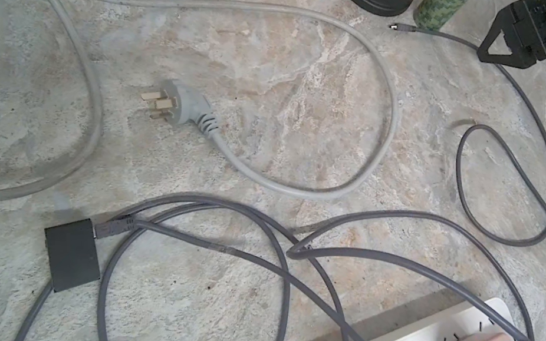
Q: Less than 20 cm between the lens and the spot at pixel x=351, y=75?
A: No.
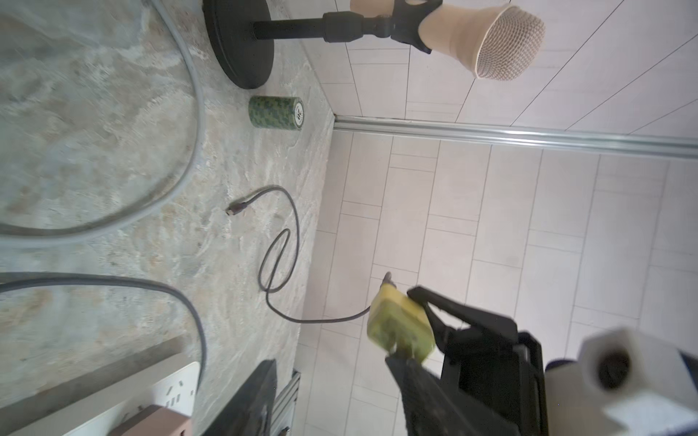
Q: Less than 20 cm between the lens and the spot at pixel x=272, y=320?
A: No.
